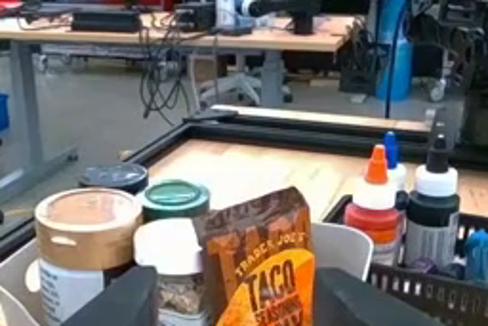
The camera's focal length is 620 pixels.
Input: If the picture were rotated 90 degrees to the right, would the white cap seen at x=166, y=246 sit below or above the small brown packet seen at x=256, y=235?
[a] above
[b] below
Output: a
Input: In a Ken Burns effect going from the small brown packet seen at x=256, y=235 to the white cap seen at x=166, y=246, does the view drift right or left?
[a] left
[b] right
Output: a
